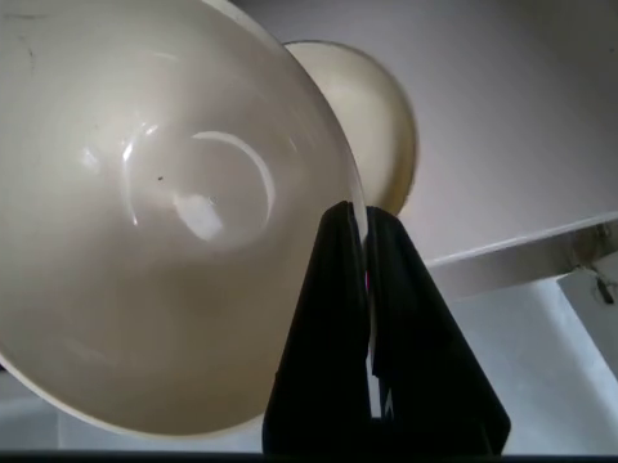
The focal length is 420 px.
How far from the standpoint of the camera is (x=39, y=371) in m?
0.147

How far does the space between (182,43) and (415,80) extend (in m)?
0.163

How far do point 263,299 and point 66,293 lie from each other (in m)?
0.073

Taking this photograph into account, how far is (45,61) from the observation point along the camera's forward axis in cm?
13.8

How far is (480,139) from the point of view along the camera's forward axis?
9.25 inches

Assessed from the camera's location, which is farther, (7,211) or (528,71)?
(528,71)

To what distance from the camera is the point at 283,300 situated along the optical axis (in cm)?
16.4

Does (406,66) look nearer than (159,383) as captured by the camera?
No

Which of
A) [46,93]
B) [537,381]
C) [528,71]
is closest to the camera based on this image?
[46,93]

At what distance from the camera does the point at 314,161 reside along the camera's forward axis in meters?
0.146

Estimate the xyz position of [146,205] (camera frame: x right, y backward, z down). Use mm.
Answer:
(-67, -178, -11)

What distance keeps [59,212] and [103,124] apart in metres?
0.037

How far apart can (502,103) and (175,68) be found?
0.180m

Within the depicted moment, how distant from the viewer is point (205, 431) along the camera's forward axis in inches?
5.46

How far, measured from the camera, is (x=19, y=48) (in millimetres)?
132

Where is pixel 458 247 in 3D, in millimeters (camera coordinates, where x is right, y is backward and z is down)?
(81, -224, 9)

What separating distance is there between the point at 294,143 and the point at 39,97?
0.283 ft

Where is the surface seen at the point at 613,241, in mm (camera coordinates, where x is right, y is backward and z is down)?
(228, -304, 7)

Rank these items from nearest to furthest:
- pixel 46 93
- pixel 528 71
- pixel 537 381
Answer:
pixel 46 93 → pixel 528 71 → pixel 537 381

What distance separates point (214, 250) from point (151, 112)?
0.059 meters

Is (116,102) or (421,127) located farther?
(421,127)

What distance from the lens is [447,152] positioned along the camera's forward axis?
0.239 m

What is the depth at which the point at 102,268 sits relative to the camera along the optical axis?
170 millimetres
